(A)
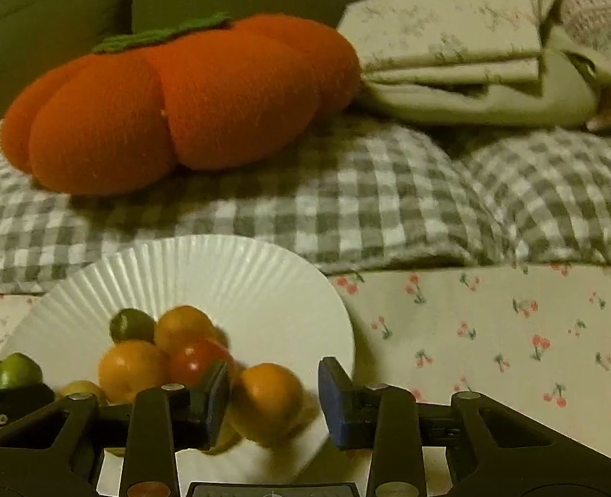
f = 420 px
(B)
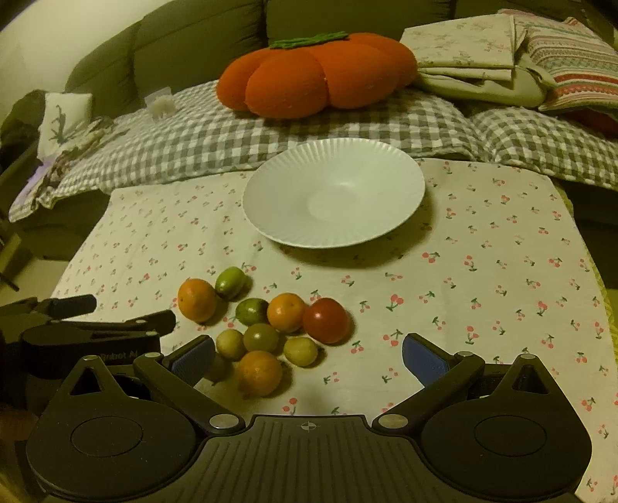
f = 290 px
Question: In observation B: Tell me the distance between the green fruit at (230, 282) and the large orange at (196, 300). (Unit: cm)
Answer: 3.9 centimetres

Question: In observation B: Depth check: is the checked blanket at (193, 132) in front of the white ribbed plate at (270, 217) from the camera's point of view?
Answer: no

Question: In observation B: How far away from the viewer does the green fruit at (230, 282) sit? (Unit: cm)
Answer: 27.8 centimetres

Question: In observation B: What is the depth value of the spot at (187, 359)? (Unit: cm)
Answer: 9.9 centimetres

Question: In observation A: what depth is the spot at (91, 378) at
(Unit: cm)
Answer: 22.7 centimetres

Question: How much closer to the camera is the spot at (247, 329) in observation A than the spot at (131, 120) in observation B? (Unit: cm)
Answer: 52.4 centimetres

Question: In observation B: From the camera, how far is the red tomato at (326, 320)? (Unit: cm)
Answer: 22.9 centimetres

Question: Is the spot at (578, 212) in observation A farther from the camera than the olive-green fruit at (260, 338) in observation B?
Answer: yes

